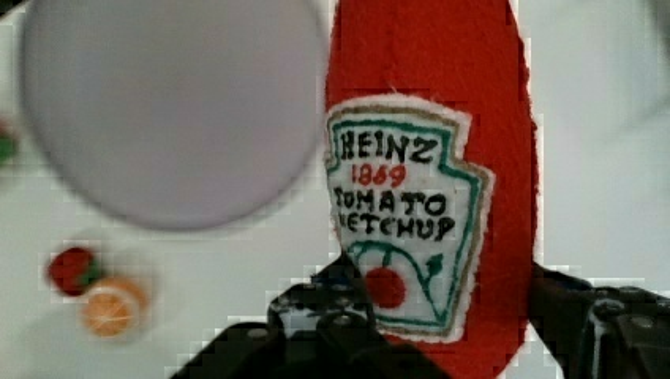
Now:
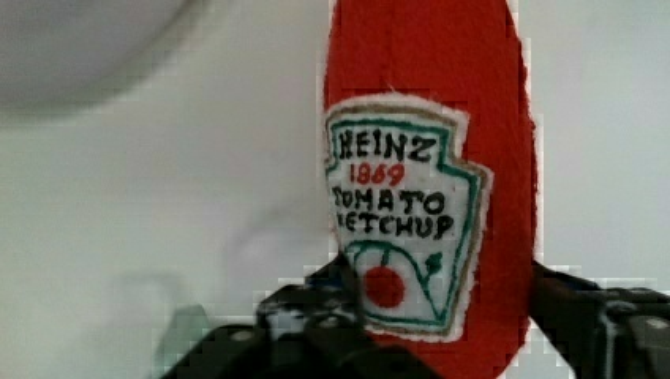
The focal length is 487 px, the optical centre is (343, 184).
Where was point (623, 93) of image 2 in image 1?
hidden
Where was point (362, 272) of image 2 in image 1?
moved
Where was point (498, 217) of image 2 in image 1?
moved
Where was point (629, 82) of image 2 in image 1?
hidden
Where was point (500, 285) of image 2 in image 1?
moved
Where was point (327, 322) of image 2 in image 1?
on the gripper
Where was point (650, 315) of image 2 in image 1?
on the gripper
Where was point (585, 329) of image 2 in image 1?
on the gripper
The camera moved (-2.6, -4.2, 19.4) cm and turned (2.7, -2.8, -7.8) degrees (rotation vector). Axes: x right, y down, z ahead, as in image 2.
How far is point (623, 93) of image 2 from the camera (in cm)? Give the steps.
In image 1: hidden, so can't triangulate
Estimated depth ≈ 23.2 cm
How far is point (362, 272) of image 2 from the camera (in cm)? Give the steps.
In image 1: it moved, so can't triangulate
Estimated depth ≈ 14.2 cm
